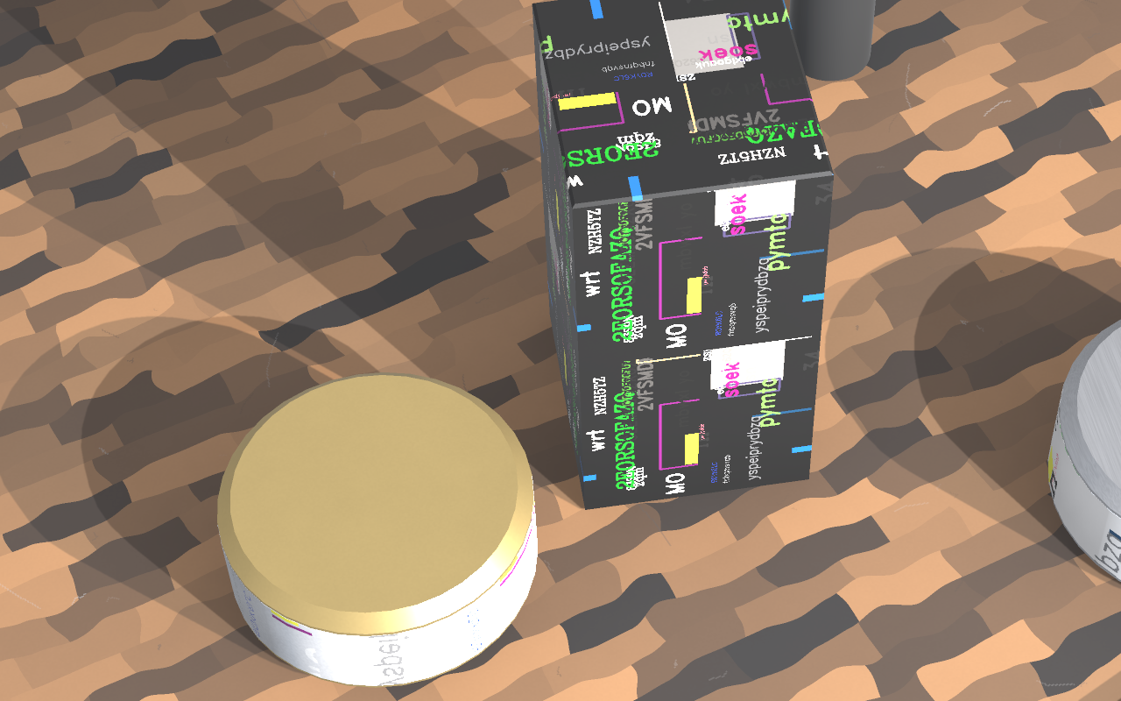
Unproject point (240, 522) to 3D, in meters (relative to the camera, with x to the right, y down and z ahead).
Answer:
(-0.085, 0.046, 0.652)

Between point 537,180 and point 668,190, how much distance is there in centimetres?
18.1

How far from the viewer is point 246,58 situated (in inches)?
31.82

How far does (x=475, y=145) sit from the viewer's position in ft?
2.563

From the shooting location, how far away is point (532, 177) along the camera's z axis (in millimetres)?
772

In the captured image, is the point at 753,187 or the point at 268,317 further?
the point at 268,317

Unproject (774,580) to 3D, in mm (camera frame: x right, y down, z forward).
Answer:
(59, 63, 677)

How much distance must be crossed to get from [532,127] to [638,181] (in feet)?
0.636

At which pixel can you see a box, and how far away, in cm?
[682, 242], 60.8 cm

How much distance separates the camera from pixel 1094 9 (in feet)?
2.656

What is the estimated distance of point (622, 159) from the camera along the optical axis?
600mm

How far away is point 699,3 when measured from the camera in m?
0.633

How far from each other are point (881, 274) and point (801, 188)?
151 millimetres

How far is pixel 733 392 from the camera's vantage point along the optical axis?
659 mm

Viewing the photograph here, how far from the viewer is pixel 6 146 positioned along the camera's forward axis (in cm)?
78.7

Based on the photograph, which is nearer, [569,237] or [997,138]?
[569,237]

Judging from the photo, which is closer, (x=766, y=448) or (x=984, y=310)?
(x=766, y=448)

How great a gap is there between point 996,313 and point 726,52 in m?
0.155
